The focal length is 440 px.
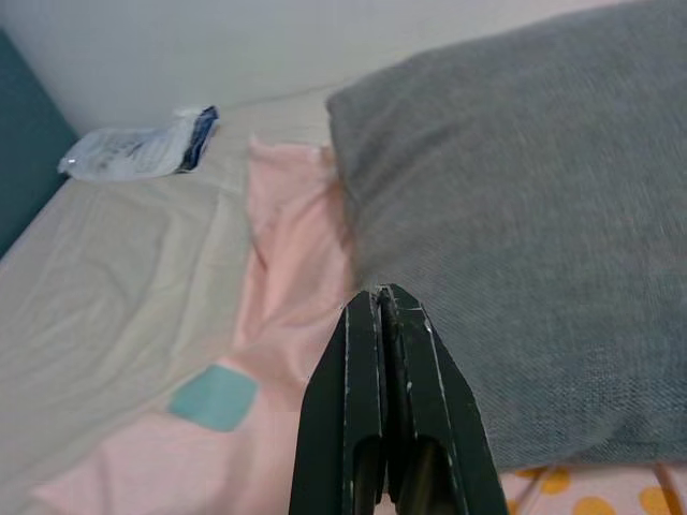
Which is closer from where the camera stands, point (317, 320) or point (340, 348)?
point (340, 348)

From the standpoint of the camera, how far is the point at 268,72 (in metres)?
0.807

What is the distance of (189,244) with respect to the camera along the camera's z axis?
59.8 centimetres

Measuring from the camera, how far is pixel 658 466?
0.545 ft

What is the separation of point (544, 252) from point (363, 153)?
0.131m

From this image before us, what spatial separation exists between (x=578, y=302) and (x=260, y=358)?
0.542ft

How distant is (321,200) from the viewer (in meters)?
0.331

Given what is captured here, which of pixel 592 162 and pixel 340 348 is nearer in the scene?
pixel 340 348

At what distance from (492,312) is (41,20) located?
0.975 m

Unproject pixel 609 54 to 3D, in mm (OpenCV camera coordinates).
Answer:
(105, -81, 172)

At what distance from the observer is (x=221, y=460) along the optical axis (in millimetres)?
213

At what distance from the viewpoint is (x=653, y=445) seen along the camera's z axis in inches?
5.26

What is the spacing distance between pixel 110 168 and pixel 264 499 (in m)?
0.775

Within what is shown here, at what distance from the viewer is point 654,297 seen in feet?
0.407

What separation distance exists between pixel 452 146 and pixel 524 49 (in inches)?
2.54

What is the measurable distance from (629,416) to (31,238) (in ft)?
2.807

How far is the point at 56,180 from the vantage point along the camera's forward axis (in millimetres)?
826

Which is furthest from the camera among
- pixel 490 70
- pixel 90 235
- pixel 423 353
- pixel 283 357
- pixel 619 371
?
pixel 90 235

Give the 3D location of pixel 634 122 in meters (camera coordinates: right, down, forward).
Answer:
(0.099, -0.046, 0.147)

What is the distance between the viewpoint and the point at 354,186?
0.246 metres

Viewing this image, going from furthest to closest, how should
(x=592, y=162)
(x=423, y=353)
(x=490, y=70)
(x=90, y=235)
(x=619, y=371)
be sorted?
(x=90, y=235) > (x=490, y=70) > (x=592, y=162) > (x=619, y=371) > (x=423, y=353)

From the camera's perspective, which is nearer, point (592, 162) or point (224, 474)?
point (592, 162)

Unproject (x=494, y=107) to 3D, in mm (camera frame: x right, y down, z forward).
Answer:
(62, -62, 180)
